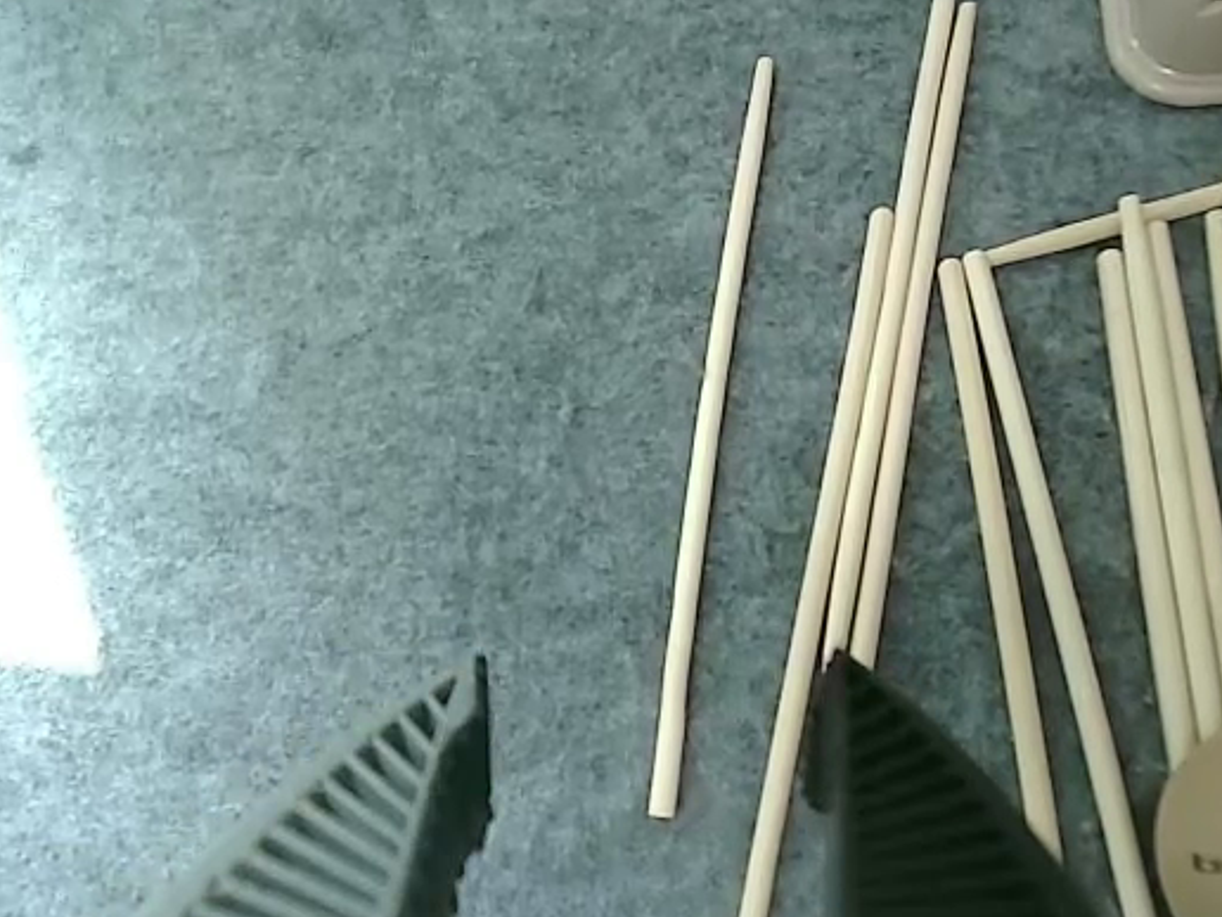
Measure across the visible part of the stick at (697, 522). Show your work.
Actual span ≈ 19.3 cm
Edge pixels: (659, 817), (759, 60)
Span in pixels = √((759 − 659)² + (817 − 60)²) = 764 px
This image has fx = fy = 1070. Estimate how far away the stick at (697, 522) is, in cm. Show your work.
Distance = focal length × actual span / span in pixels = 1070 × 19.3 / 764 = 27.0 cm
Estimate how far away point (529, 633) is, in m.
0.252
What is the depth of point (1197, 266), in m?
0.249
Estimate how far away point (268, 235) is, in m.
0.294
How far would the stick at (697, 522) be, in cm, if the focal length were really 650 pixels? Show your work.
Distance = focal length × actual span / span in pixels = 650 × 19.3 / 764 = 16.4 cm
